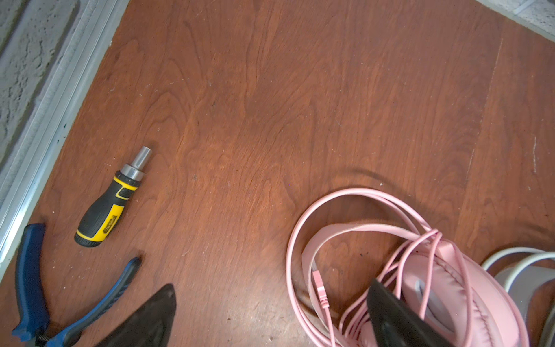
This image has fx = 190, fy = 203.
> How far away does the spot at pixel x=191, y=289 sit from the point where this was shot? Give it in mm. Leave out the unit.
236
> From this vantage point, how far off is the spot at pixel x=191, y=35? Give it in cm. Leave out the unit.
25.7
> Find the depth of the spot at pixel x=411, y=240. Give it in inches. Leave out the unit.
10.3
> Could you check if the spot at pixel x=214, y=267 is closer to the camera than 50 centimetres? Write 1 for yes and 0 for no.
1
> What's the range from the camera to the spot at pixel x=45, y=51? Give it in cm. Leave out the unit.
25.5
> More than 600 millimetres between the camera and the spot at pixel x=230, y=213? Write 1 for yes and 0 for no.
0
